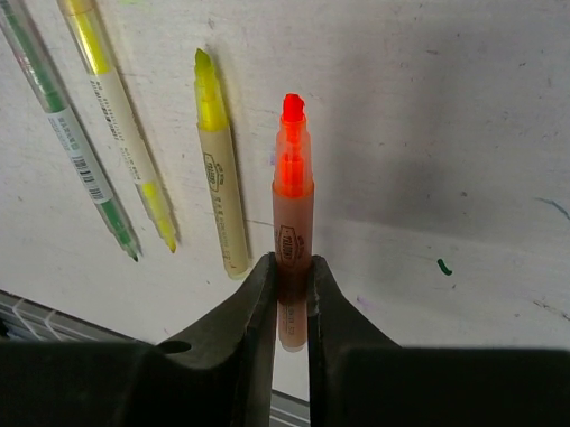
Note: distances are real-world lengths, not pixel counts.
What's the distance between the point at (186, 92) and the point at (130, 85)? Answer: 2.5 cm
what is distance of the point at (278, 27) to the camera Answer: 12.5 cm
Figure out whether the point at (360, 268) or the point at (531, 258) is nearer the camera. Answer: the point at (531, 258)
whether the point at (186, 92) is farther from the viewer than the point at (62, 234) Answer: nope
How far off is the point at (130, 85) from whoever took this picture? Answer: 16.6 cm
At what distance from the camera does the point at (523, 206) appear? Answer: 12.6 cm
